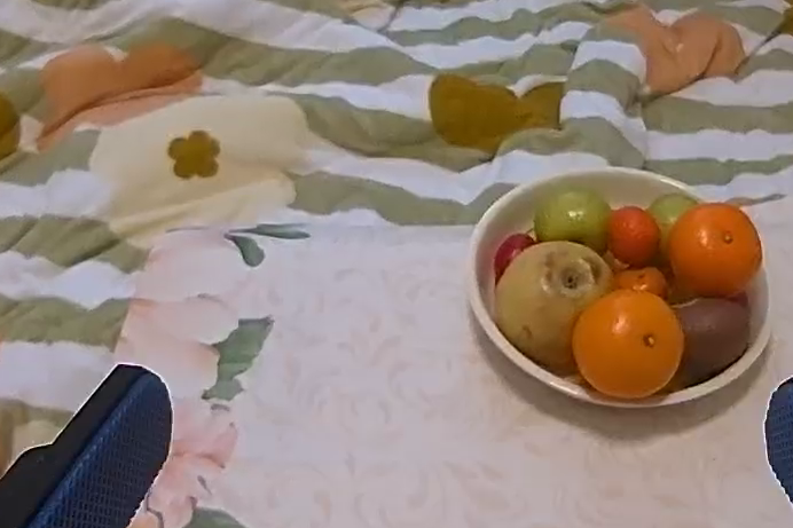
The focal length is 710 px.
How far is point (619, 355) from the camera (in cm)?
34.1
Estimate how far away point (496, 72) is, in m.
1.019
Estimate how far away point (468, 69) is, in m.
1.031
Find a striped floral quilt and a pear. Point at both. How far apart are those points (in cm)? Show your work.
Striped floral quilt: at (249, 113), depth ≈ 84.9 cm
Pear: at (552, 288), depth ≈ 38.5 cm
Difference in the image plane ≈ 35.0 cm
Depth difference = 84.9 − 38.5 = 46.4 cm
Total distance = √(difference in the image plane² + depth difference²) = √(35.0² + 46.4²) = 58.1 cm
